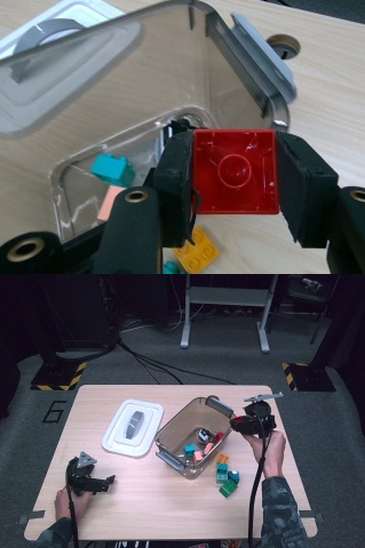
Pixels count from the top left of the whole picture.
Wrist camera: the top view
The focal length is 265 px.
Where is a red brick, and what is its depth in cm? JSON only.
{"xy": [234, 172], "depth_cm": 9.5}
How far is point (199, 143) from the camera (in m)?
0.098
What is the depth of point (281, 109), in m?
0.166
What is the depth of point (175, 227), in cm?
7.5
